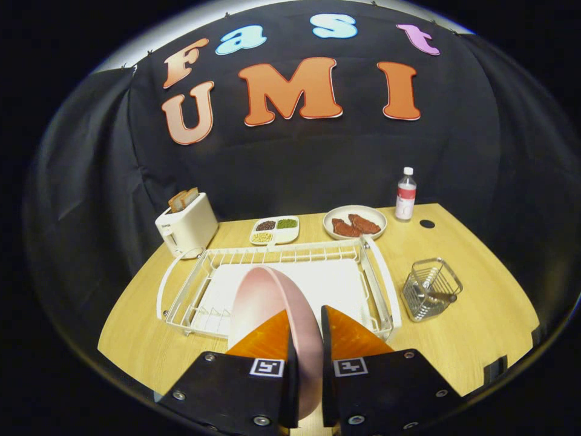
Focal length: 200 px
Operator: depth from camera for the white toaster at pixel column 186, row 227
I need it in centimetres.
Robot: 49.7 cm
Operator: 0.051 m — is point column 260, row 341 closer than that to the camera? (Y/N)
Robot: N
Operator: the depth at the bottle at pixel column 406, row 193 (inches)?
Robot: 20.1 in
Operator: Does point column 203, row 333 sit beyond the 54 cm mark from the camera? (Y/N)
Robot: N
